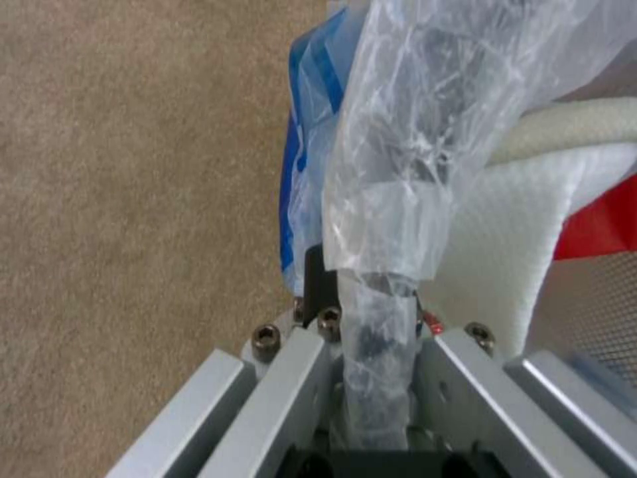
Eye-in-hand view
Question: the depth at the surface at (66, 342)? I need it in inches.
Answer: approx. 11.9 inches

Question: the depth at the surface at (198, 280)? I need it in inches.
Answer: approx. 13.8 inches

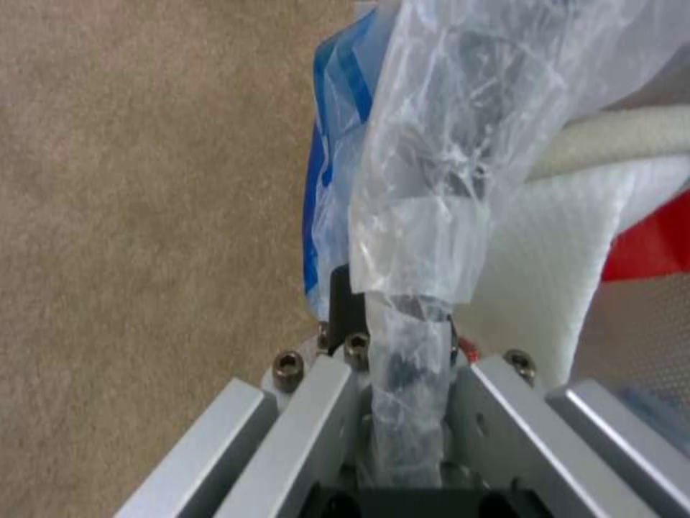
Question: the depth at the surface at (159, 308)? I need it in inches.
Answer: approx. 13.7 inches

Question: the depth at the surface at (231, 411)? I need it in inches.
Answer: approx. 3.0 inches

